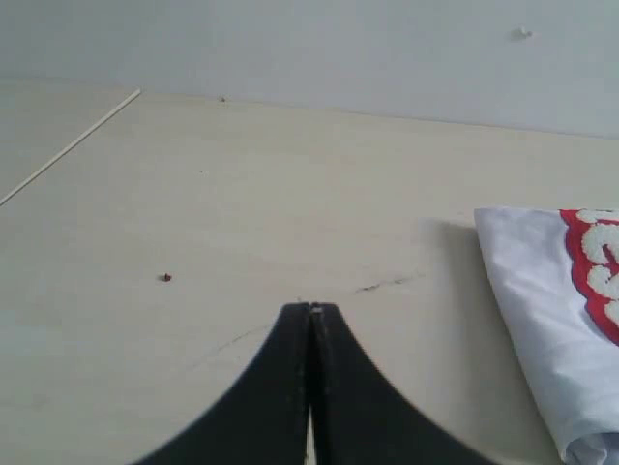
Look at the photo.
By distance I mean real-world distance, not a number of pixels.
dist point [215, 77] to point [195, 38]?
~5.7 cm
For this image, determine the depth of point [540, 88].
~60.7 cm
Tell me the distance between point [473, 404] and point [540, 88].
~45.6 cm
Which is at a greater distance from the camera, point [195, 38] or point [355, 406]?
point [195, 38]
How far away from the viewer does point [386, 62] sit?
~61.8 cm
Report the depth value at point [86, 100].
~67.6 cm
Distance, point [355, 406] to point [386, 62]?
~59.6 cm
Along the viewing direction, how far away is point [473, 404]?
~29.8 cm
